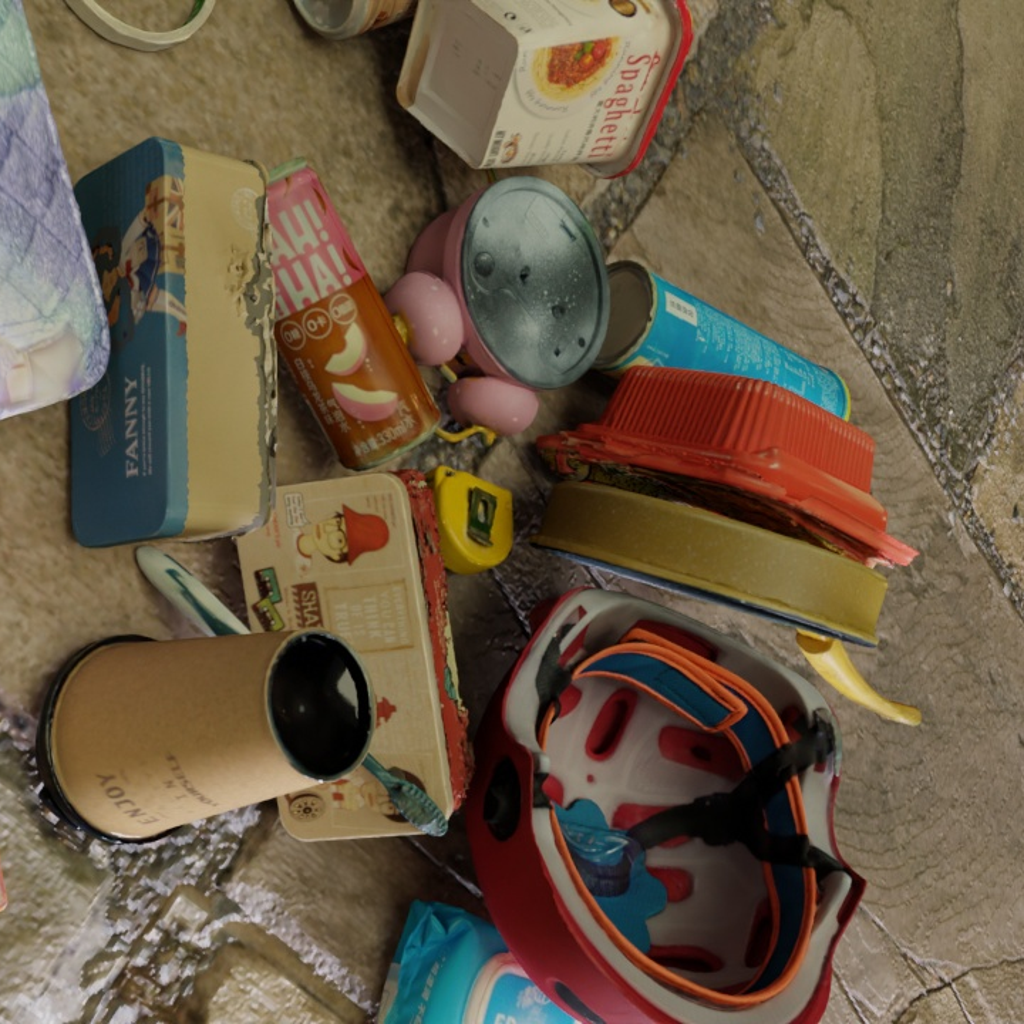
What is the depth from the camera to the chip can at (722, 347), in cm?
84.7
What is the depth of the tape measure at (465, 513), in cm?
71.7
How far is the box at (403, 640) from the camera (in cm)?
63.0
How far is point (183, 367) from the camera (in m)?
0.540
